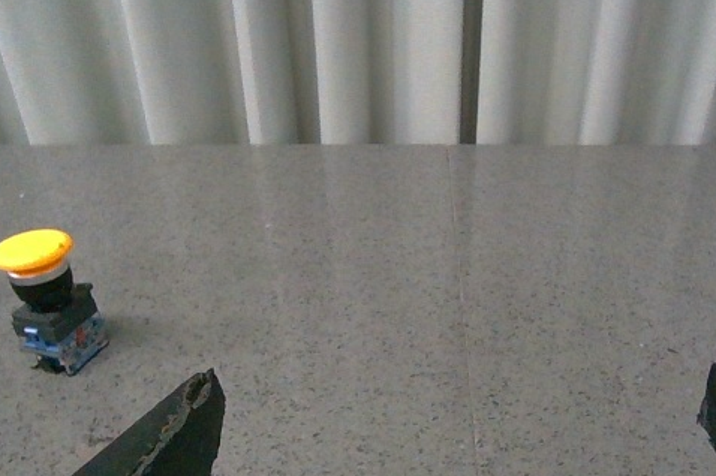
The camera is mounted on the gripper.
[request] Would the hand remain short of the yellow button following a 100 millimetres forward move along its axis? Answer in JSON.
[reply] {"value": true}
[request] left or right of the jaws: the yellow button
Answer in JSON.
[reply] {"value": "left"}
